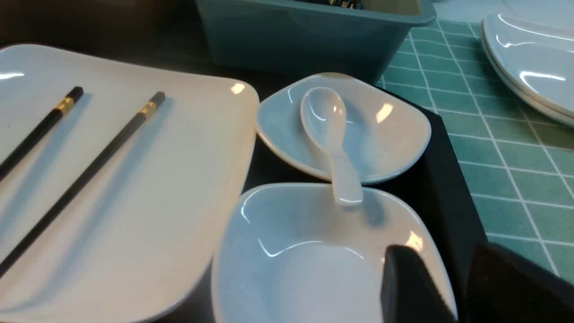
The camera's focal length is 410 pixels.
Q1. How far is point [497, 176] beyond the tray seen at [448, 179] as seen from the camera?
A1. 5.4cm

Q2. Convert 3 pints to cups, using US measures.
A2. 6 cups

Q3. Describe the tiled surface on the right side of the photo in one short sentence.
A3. It is a green tiled surface with pale grid lines.

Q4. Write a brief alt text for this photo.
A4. White dishes, spoon and chopsticks near a gripper

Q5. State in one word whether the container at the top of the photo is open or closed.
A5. Open

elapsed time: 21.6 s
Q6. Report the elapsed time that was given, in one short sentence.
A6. The elapsed time is 21.6 s.

